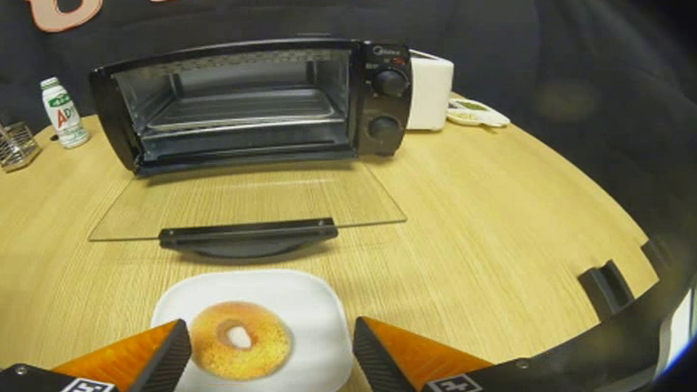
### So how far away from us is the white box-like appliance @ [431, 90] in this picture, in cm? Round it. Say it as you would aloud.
forty-eight centimetres

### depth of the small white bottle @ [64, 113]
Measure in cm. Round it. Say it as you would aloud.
forty-three centimetres

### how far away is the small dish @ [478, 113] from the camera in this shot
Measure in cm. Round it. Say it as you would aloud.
sixty-two centimetres

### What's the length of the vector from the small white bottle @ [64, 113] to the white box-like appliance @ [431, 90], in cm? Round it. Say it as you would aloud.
sixty-eight centimetres

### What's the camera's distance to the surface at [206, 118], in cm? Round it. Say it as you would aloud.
thirty-eight centimetres

